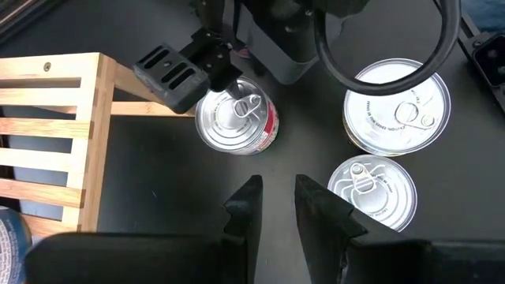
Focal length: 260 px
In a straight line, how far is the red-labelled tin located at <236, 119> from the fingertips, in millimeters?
180 mm from the fingertips.

